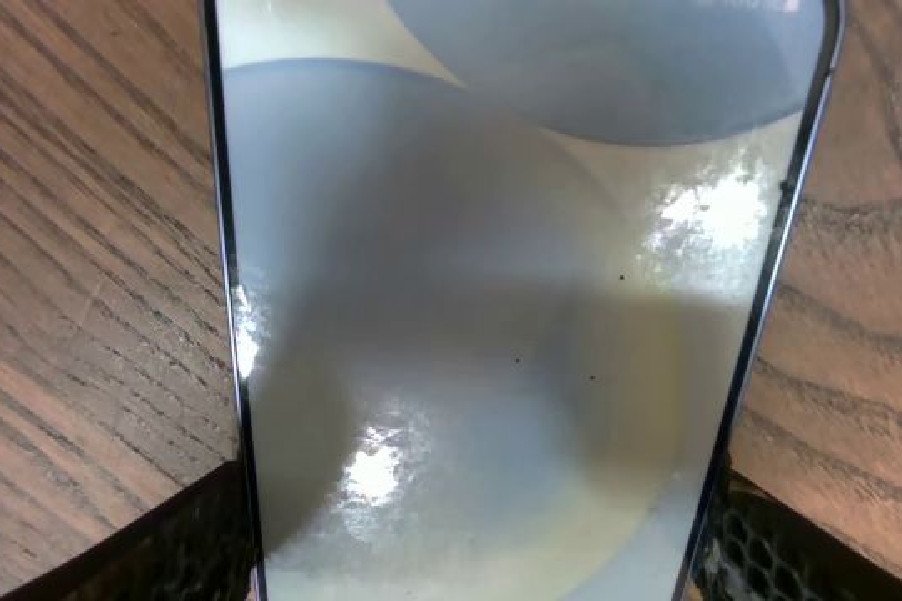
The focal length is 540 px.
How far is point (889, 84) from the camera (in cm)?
7.5
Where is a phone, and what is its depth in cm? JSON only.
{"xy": [511, 166], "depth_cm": 7.7}
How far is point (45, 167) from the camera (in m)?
0.080
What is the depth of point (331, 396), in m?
0.089
